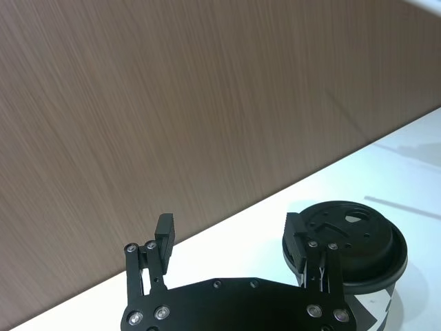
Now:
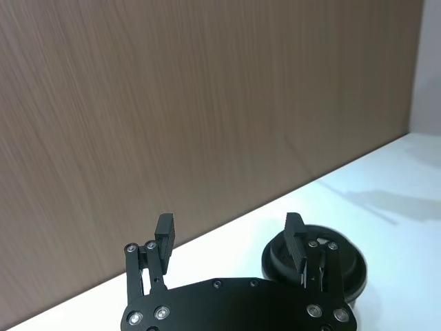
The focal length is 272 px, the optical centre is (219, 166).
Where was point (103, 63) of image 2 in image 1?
[105, 42]
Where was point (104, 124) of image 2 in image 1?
[113, 107]
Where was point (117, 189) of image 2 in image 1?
[133, 174]
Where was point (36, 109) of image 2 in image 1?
[44, 96]
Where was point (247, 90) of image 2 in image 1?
[264, 60]
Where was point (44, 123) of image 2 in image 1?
[53, 109]
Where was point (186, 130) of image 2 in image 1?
[200, 108]
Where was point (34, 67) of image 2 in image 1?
[37, 52]
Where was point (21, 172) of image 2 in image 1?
[36, 159]
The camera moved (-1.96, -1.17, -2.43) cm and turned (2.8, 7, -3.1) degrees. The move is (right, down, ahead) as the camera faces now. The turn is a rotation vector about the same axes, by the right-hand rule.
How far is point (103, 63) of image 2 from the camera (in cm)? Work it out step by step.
Same point in image 1: (105, 42)
Lens distortion: small
Without the rotation = (105, 42) rotated by (-2.8, -7, 3.1) degrees = (74, 44)
Disparity in x = 74 - 103 = -29 px
Pixels from centre = 74 - 219 = -145 px
Depth = (focal length * move right - pixels from centre * move ahead) / disparity = (272 * (-1.96) - (-145) * (-2.43)) / (-29) = (-533.12 - 352.35) / (-29) = -885.47 / (-29) = 30.5 cm
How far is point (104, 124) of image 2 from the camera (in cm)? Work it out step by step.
Same point in image 1: (113, 107)
Lens distortion: small
Without the rotation = (113, 107) rotated by (-2.8, -7, 3.1) degrees = (77, 111)
Disparity in x = 77 - 104 = -27 px
Pixels from centre = 77 - 219 = -142 px
Depth = (focal length * move right - pixels from centre * move ahead) / disparity = (272 * (-1.96) - (-142) * (-2.43)) / (-27) = (-533.12 - 345.06) / (-27) = -878.18 / (-27) = 32.5 cm
